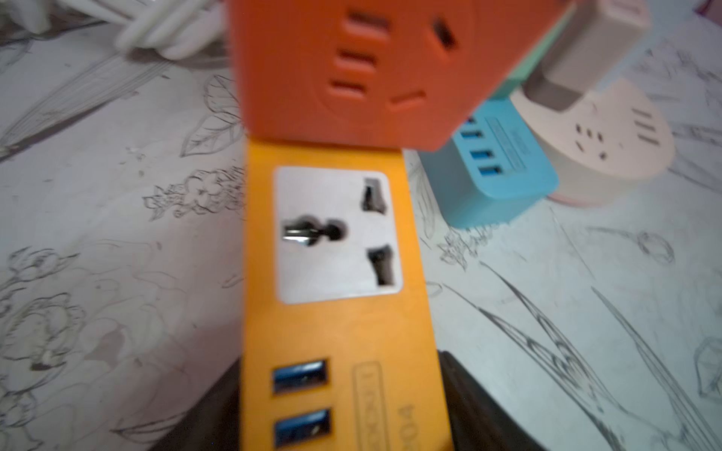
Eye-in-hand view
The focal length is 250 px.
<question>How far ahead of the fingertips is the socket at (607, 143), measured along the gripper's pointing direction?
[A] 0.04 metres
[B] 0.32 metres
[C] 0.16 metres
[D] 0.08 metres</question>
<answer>D</answer>
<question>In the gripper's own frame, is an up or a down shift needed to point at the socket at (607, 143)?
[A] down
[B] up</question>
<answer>B</answer>
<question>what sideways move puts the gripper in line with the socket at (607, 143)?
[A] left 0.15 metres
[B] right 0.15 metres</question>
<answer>B</answer>
